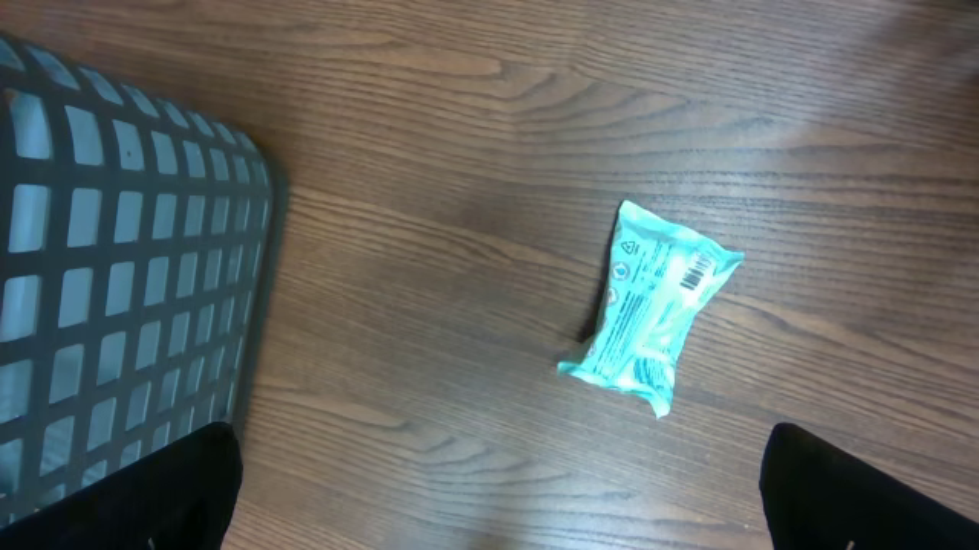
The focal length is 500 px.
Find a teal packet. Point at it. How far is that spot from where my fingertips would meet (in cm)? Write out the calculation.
Where the fingertips would meet: pixel (486, 452), depth ≈ 9.5 cm
Teal packet: pixel (670, 268), depth ≈ 32.6 cm
Forward = object depth - fingertip depth = 32.6 - 9.5 = 23.1 cm
Right of the fingertips ≈ 11.8 cm
Down from the fingertips ≈ -4.0 cm
Straight-line distance = sqrt(forward^2 + right^2 + down^2) = sqrt(23.1^2 + 11.8^2 + (-4.0)^2) = 26.2 cm
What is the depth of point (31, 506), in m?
0.219
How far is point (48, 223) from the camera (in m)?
0.192
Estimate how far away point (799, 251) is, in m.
0.332
